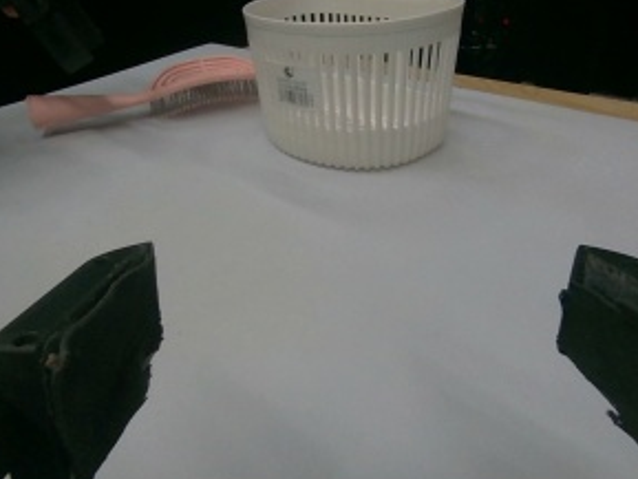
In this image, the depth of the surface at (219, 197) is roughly 33 centimetres.
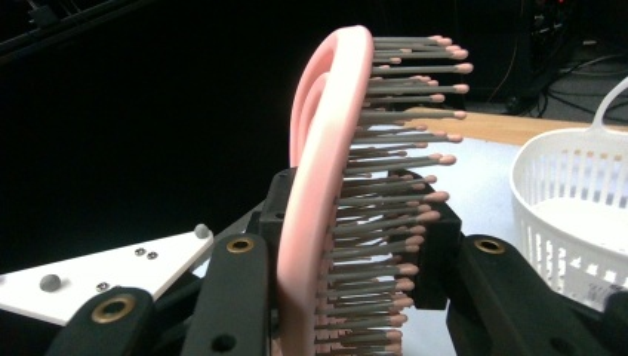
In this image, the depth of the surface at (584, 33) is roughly 164 centimetres.
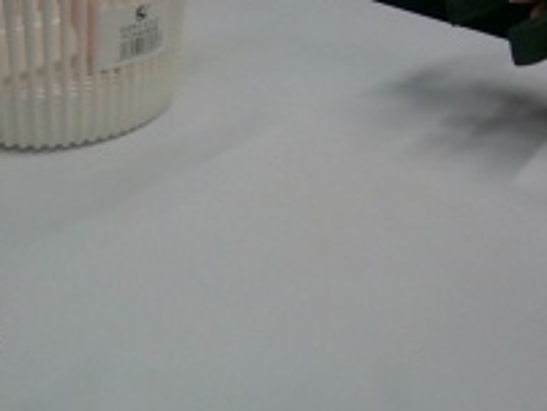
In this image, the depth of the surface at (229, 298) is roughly 23 centimetres.
